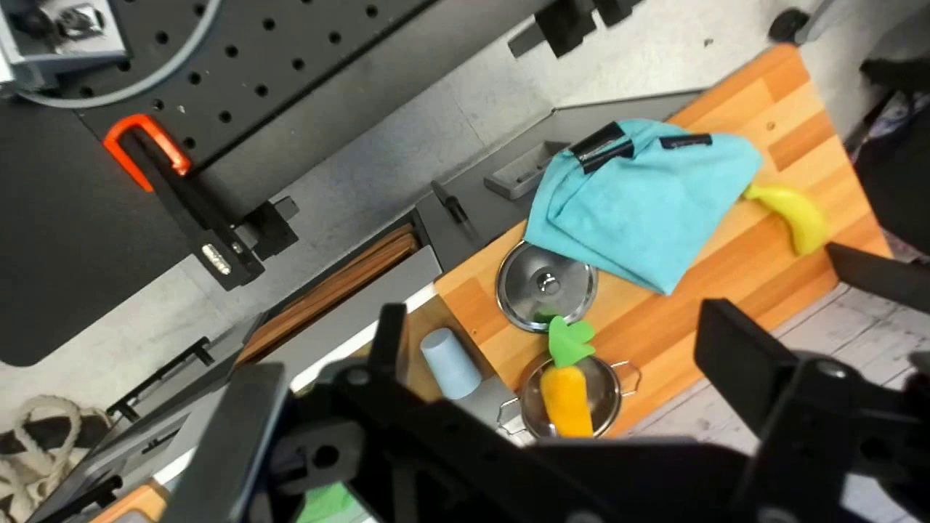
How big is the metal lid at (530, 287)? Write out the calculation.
True size: about 9.4 cm
Edges: (498, 276), (588, 308)
Size in the image = sqrt((588 - 498)^2 + (308 - 276)^2) = 96 px
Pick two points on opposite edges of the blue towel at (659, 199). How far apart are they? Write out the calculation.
True size: about 16.2 cm
Edges: (553, 158), (719, 222)
Size in the image = sqrt((719 - 553)^2 + (222 - 158)^2) = 178 px
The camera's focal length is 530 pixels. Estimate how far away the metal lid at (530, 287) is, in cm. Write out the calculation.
Distance = focal length * true size / size in the image = 530 * 9.4 / 96 = 51.9 cm
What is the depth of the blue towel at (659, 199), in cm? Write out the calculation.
Distance = focal length * true size / size in the image = 530 * 16.2 / 178 = 48.2 cm
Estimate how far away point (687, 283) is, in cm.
51.6
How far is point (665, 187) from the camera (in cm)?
47.6
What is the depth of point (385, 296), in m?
0.578
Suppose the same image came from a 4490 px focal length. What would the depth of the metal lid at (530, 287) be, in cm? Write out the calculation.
Distance = focal length * true size / size in the image = 4490 * 9.4 / 96 = 439.6 cm
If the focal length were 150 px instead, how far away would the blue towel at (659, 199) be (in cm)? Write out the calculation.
Distance = focal length * true size / size in the image = 150 * 16.2 / 178 = 13.7 cm
